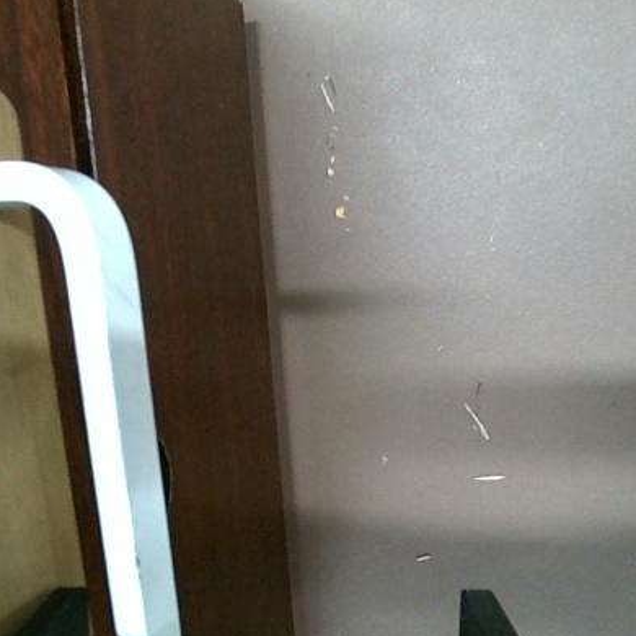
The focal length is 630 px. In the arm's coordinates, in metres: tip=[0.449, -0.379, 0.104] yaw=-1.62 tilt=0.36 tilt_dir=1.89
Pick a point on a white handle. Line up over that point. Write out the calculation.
White handle: at (83, 214)
Spot straight below the gripper: (382, 452)
Error right in the image ≈ -0.017 m
Error up in the image ≈ 0.098 m
Image right, in the arm's axes = (cos(yaw), sin(yaw)) = (cos(-1.62), sin(-1.62)) = (-0.049, -0.999)
Image up, in the arm's axes = (-sin(yaw), cos(yaw)) = (0.999, -0.049)
Move = error right × image right + error up × image up = -0.017 × (-0.049, -0.999) + 0.098 × (0.999, -0.049) = (0.099, 0.012) m
Goal = tip + move = (0.449, -0.379) + (0.099, 0.012) = (0.548, -0.367) m
Distance to move = √(0.099² + 0.012²) = 0.100 m
Already lined up (within 0.02 m)? 0.100 ≥ 0.02, so no
